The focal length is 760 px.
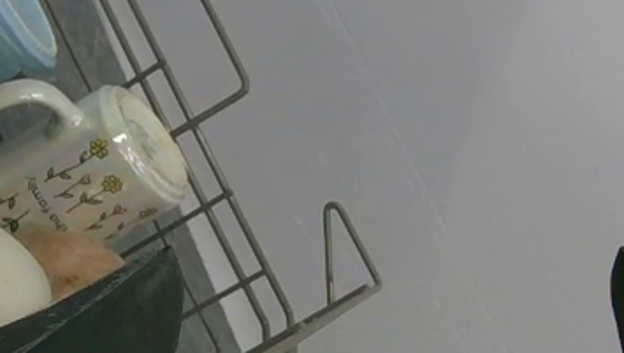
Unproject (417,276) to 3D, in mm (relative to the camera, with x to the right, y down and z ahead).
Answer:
(106, 99, 748)

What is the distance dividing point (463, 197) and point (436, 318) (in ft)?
0.400

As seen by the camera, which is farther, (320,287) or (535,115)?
(320,287)

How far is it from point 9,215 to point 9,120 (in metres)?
0.063

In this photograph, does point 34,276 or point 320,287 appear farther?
point 320,287

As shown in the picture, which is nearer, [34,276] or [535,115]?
[34,276]

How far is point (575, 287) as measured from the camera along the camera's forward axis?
693 mm

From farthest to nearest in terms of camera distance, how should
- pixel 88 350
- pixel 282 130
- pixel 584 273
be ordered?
pixel 282 130
pixel 584 273
pixel 88 350

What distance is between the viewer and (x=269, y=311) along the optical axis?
0.795 m

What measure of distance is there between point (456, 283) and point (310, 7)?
330 millimetres

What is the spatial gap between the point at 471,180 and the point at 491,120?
0.204 feet

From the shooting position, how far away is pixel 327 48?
0.808 m

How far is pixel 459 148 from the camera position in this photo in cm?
74.6

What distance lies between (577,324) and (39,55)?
506 millimetres

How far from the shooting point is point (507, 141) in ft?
2.394

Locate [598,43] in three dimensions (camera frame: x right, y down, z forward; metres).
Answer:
(0.278, -0.130, 0.708)

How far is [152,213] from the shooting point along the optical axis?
48.3cm

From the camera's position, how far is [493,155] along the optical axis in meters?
0.733

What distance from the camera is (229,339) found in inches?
30.19

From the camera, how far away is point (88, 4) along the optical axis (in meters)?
0.868

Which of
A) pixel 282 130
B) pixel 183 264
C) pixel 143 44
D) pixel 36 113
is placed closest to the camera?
pixel 36 113

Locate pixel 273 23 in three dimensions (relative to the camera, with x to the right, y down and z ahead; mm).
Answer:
(-39, -165, 833)

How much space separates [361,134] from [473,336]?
23.3 cm
